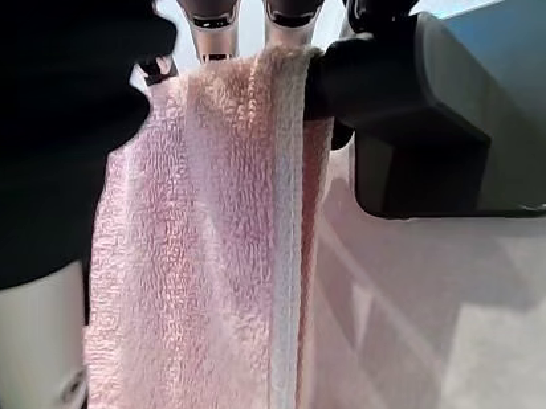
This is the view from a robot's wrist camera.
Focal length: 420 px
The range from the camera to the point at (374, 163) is 15cm.
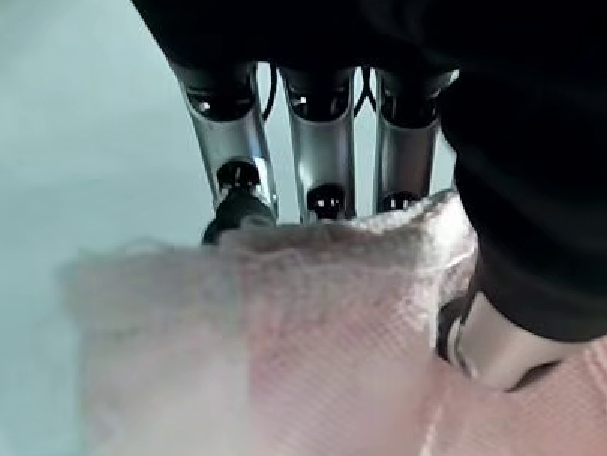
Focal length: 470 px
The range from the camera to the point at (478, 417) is 17cm.
